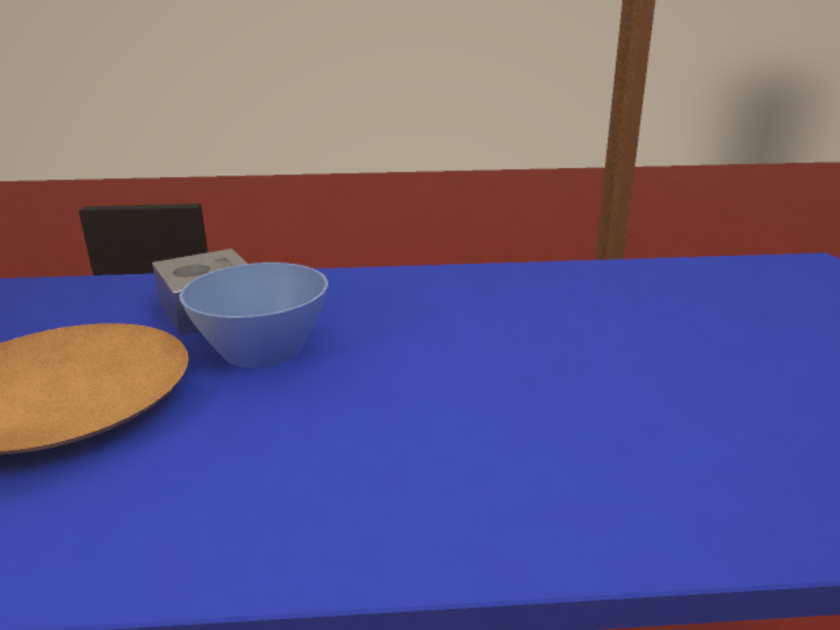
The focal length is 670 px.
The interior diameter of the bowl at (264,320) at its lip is 0.145 m.
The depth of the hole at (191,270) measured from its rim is 0.009 m.
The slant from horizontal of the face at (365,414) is 0 degrees.
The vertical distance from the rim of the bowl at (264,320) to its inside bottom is 0.068 m.
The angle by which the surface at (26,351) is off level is 29 degrees.
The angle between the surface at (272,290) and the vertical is 25 degrees.
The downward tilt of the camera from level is 24 degrees.
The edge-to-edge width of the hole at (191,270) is 0.043 m.
